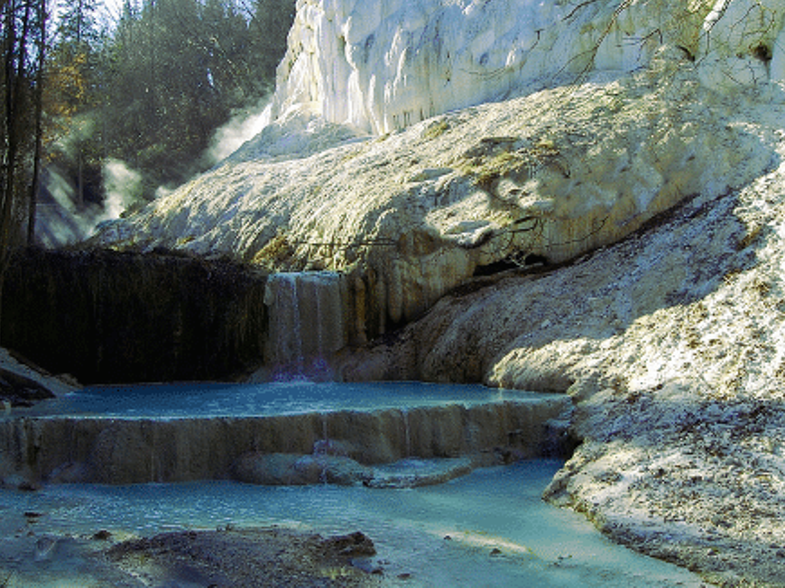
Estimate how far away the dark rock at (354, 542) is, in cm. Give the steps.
Opposite edges: (327, 546), (373, 543)
Actual size ≈ 27.4 cm
Size in pixels = √((373 - 327)² + (546 - 543)²) = 46 px
Focal length ≈ 840 px
Distance = focal length × actual size / size in pixels = 840 × 27.4 / 46 = 500.3 cm
